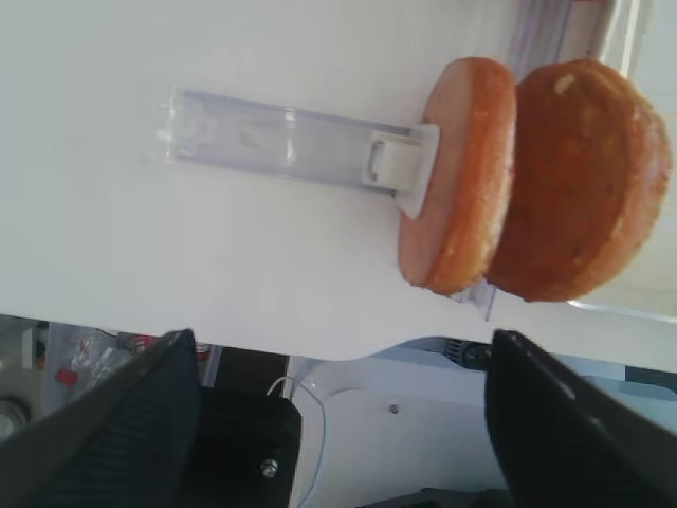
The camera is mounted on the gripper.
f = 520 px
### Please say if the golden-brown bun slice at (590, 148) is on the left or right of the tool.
right

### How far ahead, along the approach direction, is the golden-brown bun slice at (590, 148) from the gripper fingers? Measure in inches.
2.9

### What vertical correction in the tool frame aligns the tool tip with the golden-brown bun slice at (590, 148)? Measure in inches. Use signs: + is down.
-1.2

